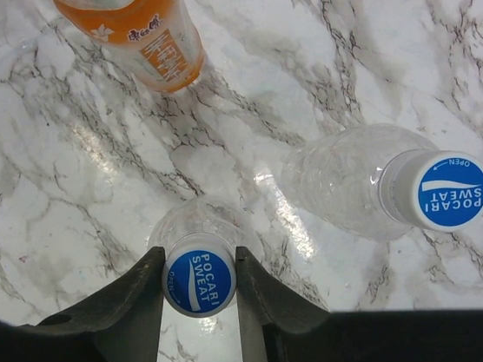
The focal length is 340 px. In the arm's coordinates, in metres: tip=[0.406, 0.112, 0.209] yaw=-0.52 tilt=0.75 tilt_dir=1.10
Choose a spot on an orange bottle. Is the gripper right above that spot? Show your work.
Orange bottle: at (153, 34)
Going straight down, the gripper lands at: (200, 255)
Error right in the picture ≈ -0.028 m
Error up in the picture ≈ 0.111 m
Picture right, in the arm's axes = (cos(yaw), sin(yaw)) = (cos(-0.52), sin(-0.52)) = (0.868, -0.497)
Picture up, in the arm's axes = (-sin(yaw), cos(yaw)) = (0.497, 0.868)
Move = error right * picture right + error up * picture up = -0.028 * (0.868, -0.497) + 0.111 * (0.497, 0.868) = (0.031, 0.110) m
Target = tip + move = (0.406, 0.112) + (0.031, 0.110) = (0.437, 0.222) m
Length of the move = sqrt(0.031^2 + 0.110^2) = 0.114 m
Lined up (within 0.02 m)? 0.114 >= 0.02, so no
